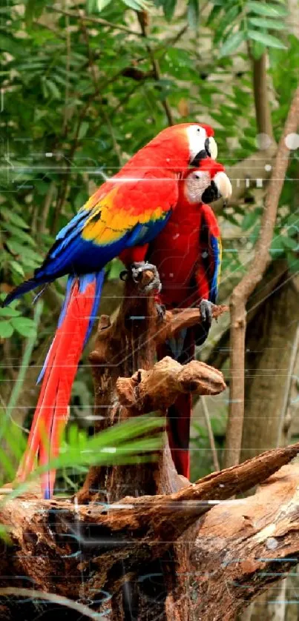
Query: Width of the green leaf at (266, 39) please.
Result: 0.03 m
Query: Before the grasp: does the twig at (155, 66) fit within a 0.03 m grip aperture?
Result: yes
Query: Guess the length of the green leaf at (266, 39).
Result: 0.10 m
